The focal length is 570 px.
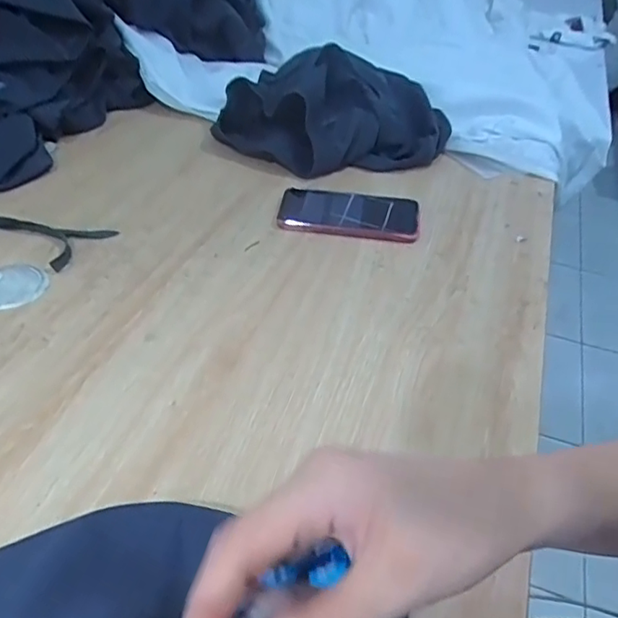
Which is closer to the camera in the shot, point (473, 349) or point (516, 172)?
point (473, 349)

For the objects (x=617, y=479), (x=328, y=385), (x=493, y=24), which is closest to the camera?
(x=617, y=479)

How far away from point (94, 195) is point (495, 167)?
520 mm

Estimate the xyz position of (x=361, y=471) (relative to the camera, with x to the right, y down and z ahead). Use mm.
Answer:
(18, 56, 193)

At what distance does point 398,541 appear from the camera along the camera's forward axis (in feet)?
0.609

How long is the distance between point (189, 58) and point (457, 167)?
49.5 cm

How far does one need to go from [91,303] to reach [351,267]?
0.263 meters

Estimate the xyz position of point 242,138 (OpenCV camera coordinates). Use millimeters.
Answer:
(-91, -234, 779)

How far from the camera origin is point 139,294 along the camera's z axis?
55.8 cm

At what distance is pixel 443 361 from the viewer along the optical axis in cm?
50.6

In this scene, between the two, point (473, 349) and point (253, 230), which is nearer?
point (473, 349)

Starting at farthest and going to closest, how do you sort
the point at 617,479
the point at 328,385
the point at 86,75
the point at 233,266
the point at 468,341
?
the point at 86,75 > the point at 233,266 > the point at 468,341 > the point at 328,385 > the point at 617,479

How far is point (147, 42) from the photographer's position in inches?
35.88

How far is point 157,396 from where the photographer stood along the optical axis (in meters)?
0.454

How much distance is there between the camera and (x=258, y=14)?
104.0cm

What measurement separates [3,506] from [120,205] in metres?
0.369

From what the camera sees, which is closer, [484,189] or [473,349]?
[473,349]

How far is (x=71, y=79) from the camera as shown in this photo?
793 mm

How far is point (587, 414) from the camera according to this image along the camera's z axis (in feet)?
5.058

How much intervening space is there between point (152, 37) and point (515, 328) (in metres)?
0.754

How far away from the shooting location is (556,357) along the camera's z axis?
1.652 meters

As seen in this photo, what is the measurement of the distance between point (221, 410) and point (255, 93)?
0.512 m

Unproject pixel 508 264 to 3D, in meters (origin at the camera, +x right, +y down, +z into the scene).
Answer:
(0.220, -0.049, 0.625)
